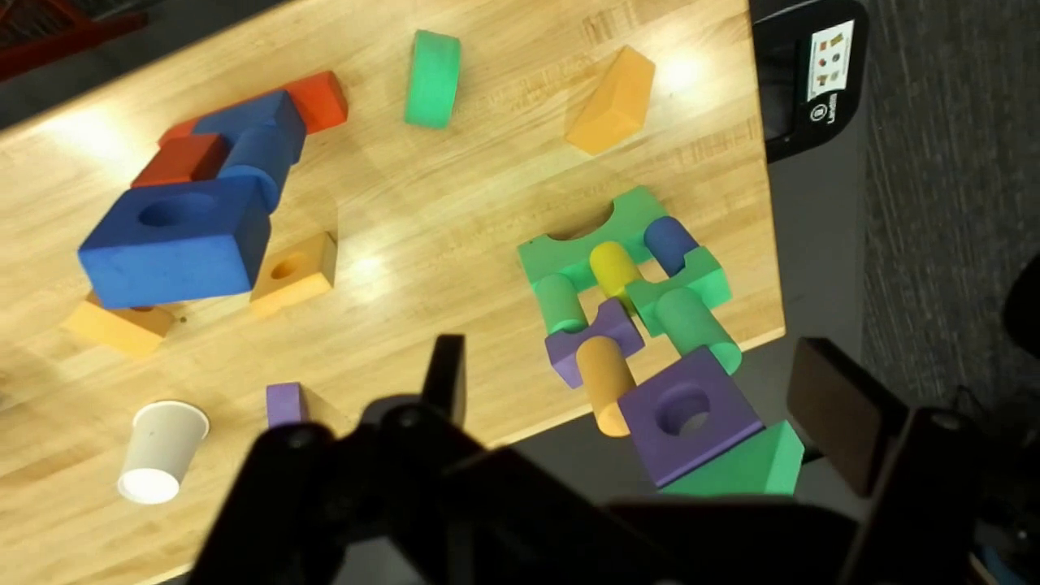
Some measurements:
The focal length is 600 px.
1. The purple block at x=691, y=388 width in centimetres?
7.4
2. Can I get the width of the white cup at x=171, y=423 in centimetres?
6.8
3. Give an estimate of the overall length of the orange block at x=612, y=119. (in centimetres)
10.1
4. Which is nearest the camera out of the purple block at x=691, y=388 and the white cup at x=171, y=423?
purple block
